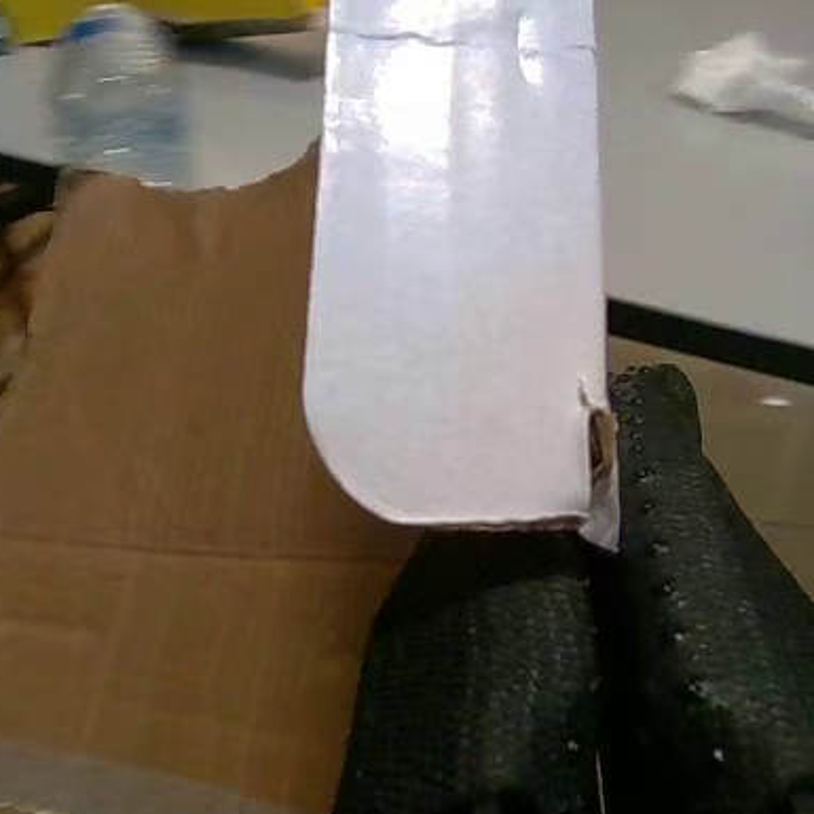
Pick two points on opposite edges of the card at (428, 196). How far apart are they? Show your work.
Physical size ~ 2.5 cm
Endpoints: (318, 196), (599, 196)
Apparent size = 599 - 318 = 281 px
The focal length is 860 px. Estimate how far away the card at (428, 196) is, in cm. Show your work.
Depth = focal length * physical size / apparent size = 860 * 2.5 / 281 = 7.7 cm
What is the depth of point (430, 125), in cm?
8.1
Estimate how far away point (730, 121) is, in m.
0.43
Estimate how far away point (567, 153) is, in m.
0.08
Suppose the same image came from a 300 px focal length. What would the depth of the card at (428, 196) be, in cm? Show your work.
Depth = focal length * physical size / apparent size = 300 * 2.5 / 281 = 2.7 cm
